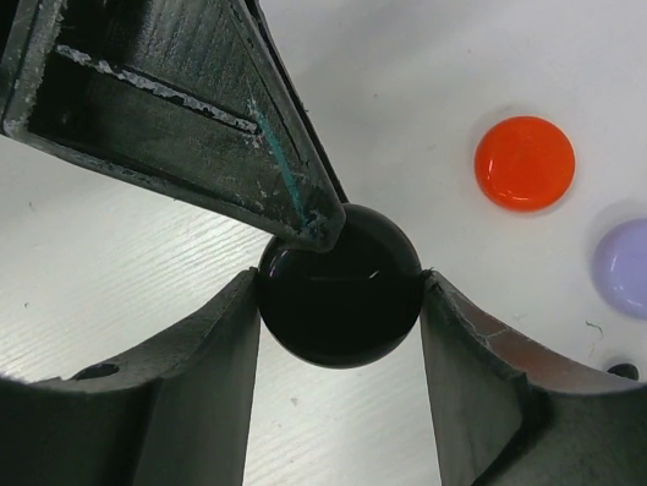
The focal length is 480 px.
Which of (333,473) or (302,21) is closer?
(333,473)

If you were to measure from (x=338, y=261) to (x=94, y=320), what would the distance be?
20.0 cm

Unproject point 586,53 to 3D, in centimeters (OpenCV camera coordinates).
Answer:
(14.2, -10.3, 24.6)

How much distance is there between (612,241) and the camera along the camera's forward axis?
22.2 cm

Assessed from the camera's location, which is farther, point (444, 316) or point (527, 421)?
point (444, 316)

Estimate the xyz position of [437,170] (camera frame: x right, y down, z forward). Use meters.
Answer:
(0.061, -0.039, 0.254)

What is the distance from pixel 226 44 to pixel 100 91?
3.4 cm

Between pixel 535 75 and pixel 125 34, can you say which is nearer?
pixel 125 34

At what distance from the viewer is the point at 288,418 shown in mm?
256

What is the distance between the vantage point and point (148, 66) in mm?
118

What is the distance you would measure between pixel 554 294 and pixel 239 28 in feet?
0.667

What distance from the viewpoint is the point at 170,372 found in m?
0.075

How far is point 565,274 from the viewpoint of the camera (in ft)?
0.785

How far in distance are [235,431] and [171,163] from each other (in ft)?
0.219

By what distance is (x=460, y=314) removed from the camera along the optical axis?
0.104 meters

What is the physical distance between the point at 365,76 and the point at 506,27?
8.3cm

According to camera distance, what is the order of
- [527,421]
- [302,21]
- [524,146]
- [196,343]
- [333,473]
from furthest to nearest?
[302,21], [333,473], [524,146], [196,343], [527,421]

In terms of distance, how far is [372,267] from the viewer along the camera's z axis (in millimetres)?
133

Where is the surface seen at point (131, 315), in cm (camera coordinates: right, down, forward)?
(-10.7, 4.0, 27.4)

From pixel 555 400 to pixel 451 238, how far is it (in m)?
0.202

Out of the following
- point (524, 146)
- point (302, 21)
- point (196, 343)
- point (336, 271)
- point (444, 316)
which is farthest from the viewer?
point (302, 21)

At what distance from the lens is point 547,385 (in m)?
0.062

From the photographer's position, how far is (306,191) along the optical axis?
12.3 cm
